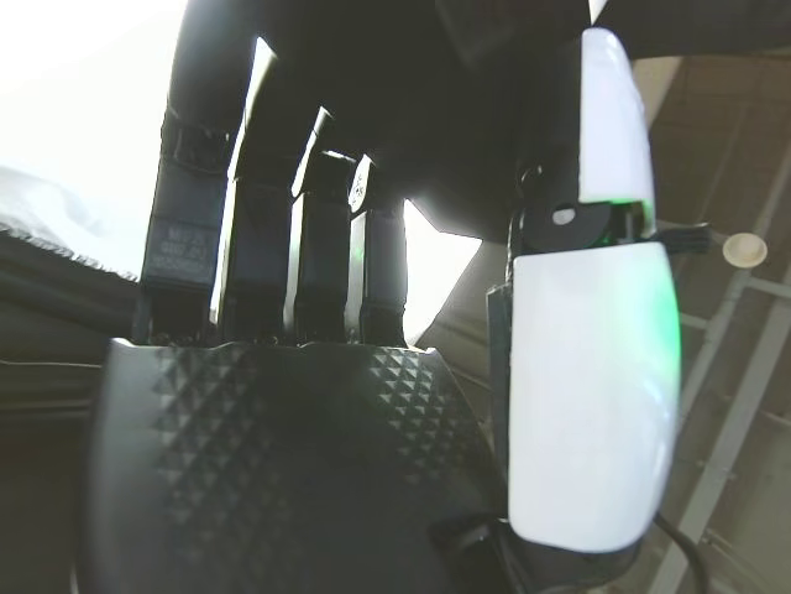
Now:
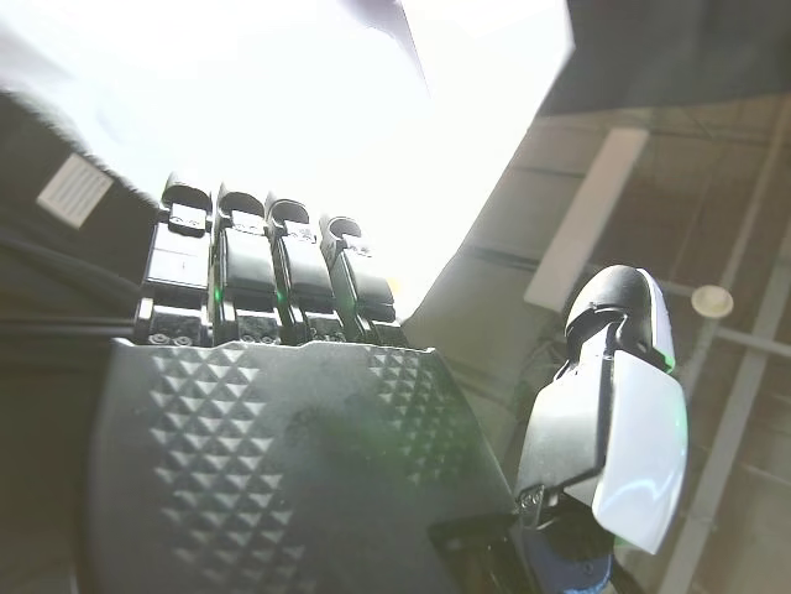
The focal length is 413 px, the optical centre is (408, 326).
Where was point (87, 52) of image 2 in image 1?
[48, 154]
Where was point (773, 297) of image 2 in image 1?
out of view
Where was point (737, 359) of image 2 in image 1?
[766, 308]
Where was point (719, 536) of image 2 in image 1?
[736, 480]
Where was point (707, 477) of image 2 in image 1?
[728, 428]
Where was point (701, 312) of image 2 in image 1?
[732, 262]
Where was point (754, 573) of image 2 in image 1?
[768, 514]
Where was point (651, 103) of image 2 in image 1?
[696, 49]
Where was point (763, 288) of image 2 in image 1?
out of view
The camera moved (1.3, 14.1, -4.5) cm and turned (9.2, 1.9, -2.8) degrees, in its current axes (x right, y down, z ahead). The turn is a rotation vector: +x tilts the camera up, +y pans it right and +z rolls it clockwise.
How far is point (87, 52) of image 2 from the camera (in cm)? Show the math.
Match in image 1: (48, 154)
Lens distortion: too large to triangulate
Depth ≈ 32.9 cm
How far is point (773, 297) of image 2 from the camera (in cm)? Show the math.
Match in image 1: out of view, so can't triangulate
Depth ≈ 215.1 cm
